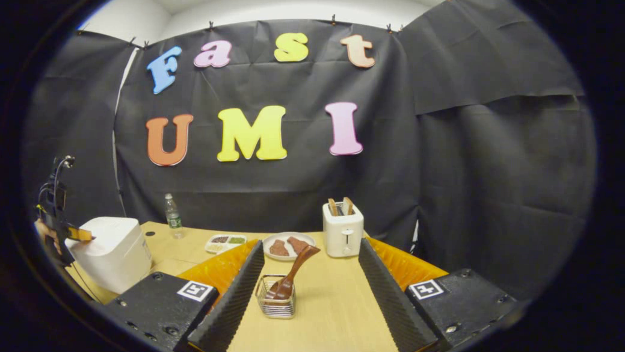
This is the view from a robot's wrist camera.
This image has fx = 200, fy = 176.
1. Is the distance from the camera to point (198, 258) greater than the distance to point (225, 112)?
No.
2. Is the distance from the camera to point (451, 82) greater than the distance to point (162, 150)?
No.
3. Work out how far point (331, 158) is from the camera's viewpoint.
912mm.
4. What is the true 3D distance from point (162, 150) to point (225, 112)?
427mm.
